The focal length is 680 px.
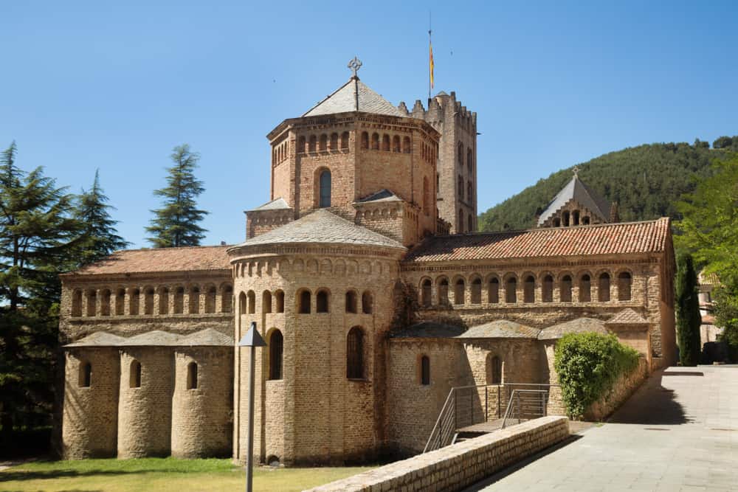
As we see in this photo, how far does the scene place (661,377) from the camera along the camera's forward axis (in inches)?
1086

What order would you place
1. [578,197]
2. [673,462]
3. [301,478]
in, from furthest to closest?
[578,197], [301,478], [673,462]

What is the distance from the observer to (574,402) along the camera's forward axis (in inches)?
766

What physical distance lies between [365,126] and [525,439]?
20.2m

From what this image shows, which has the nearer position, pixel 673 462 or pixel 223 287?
pixel 673 462

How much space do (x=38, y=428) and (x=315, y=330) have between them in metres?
23.0

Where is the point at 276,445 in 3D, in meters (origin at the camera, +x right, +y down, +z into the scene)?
(-3.52, 7.57, 25.81)

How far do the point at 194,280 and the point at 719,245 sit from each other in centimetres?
2344

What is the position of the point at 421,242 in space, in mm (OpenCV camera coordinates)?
(2474, -173, 31844)

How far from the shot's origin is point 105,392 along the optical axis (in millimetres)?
31984

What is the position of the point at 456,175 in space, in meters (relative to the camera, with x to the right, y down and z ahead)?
(7.69, -6.17, 59.75)

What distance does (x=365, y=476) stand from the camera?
31.7 ft

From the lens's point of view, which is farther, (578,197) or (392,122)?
(578,197)

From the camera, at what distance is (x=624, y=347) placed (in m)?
22.5

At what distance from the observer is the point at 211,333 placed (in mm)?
31578

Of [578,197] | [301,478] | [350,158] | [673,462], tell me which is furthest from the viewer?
[578,197]

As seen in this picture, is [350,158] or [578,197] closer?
[350,158]

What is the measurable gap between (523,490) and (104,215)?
44.4 m

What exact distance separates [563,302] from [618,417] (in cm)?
776

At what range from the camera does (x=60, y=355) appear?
113ft

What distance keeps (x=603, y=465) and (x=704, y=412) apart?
9.27 metres

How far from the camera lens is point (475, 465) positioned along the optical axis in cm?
1200

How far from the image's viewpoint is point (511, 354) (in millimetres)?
25203
